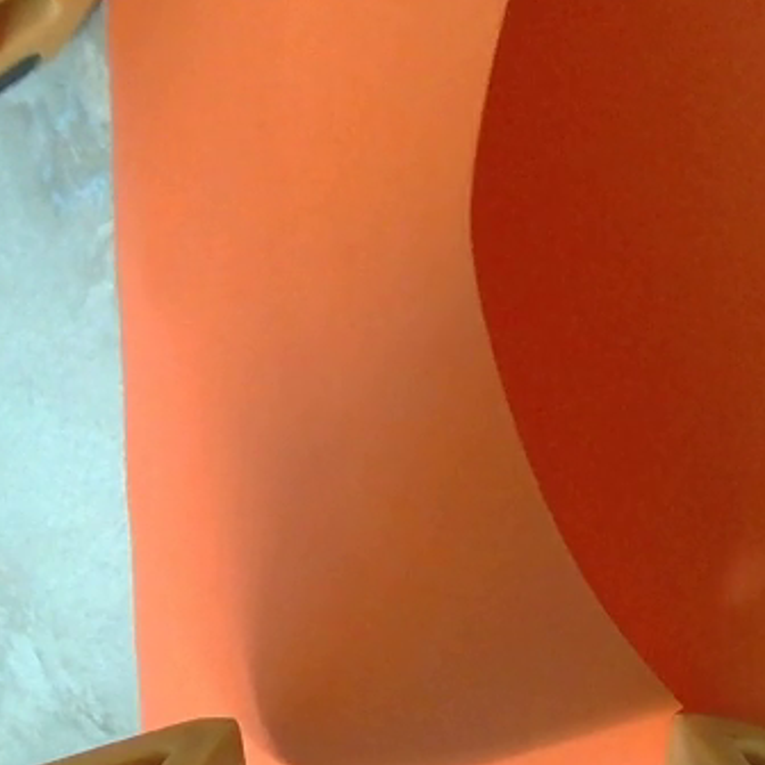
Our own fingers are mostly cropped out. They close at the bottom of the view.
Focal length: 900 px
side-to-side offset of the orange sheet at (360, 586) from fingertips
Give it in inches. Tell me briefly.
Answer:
Around 0.5 inches to the left.
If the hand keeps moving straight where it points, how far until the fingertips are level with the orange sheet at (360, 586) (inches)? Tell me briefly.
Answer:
The orange sheet at (360, 586): 1.4 inches.
